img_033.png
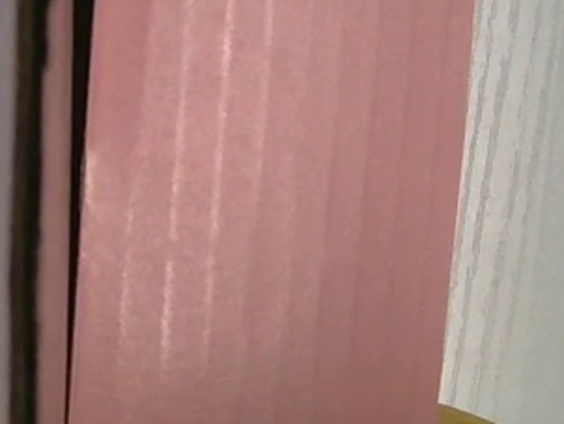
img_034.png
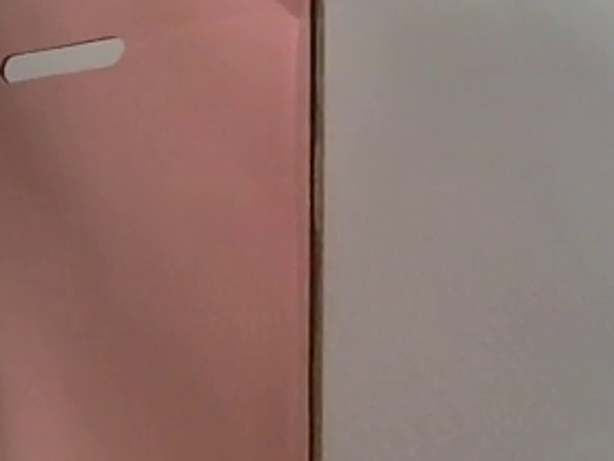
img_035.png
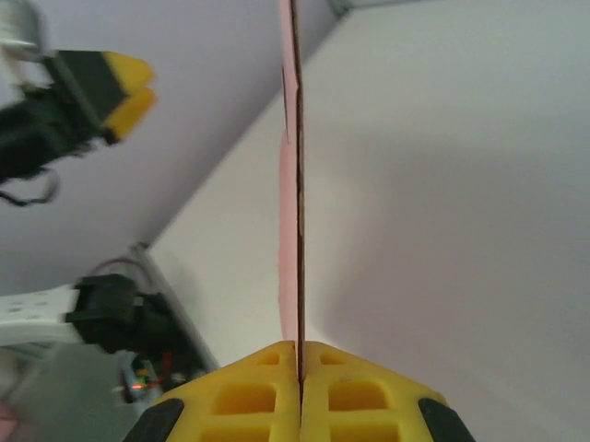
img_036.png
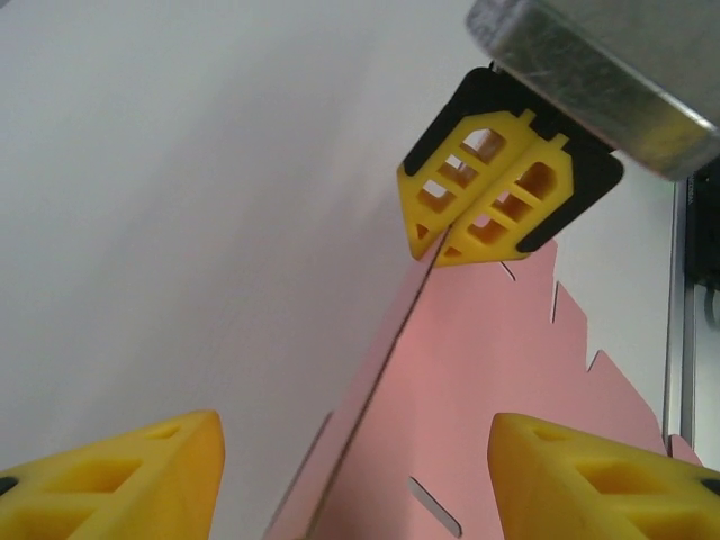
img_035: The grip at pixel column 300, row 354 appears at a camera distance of 7.6 centimeters.
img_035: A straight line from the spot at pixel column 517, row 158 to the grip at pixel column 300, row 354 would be 39.9 centimeters long.
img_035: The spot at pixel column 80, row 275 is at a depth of 75.4 centimeters.
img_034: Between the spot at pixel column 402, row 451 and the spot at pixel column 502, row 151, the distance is 11.0 centimeters.
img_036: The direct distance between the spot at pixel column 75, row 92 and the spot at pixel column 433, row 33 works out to 38.8 centimeters.
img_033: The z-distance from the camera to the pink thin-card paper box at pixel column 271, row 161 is 6.7 centimeters.
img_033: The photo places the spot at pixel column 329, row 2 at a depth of 6.7 centimeters.
